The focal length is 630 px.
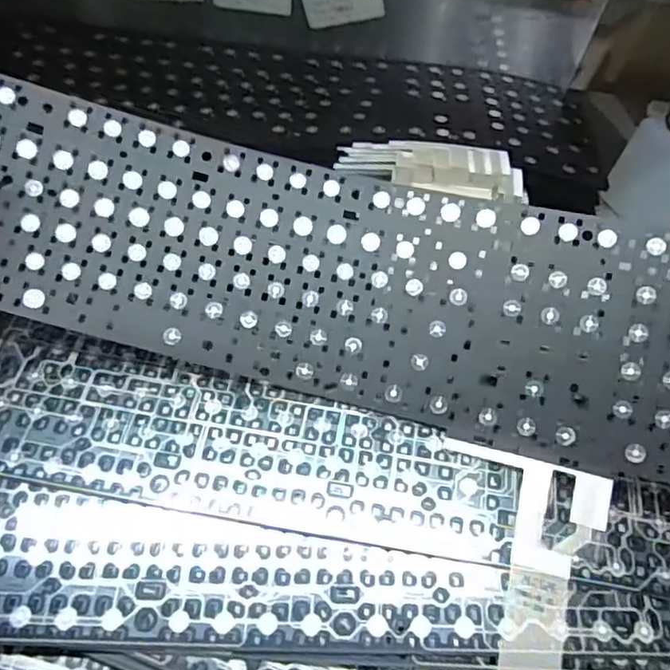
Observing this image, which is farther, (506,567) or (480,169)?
(480,169)

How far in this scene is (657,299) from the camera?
0.305 metres

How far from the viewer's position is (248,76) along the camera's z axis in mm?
494

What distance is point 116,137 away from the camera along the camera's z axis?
0.347 metres

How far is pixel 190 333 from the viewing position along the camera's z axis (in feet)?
1.087

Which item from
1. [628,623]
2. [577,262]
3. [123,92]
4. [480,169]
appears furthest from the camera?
[123,92]

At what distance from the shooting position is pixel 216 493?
1.000 ft

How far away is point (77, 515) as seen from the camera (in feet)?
0.977

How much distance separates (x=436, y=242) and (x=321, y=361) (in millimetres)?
88

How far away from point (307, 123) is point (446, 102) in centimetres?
10.9

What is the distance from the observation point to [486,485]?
1.012 feet

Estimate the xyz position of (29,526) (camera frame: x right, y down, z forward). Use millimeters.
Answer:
(-140, 87, 295)

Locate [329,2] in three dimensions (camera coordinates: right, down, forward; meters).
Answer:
(-0.004, -0.255, 0.481)

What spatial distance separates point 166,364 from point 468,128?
0.884 feet

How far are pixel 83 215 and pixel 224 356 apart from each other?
0.352ft

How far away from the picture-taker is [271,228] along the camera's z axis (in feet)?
1.131

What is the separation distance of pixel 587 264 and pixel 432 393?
10.2 centimetres

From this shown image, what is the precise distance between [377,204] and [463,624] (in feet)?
0.692

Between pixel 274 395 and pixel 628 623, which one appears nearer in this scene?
pixel 628 623

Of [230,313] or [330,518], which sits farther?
[230,313]

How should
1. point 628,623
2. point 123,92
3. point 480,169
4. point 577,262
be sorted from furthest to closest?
1. point 123,92
2. point 480,169
3. point 577,262
4. point 628,623

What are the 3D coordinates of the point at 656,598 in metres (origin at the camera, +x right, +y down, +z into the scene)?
(0.145, 0.119, 0.287)

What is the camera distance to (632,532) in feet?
0.990
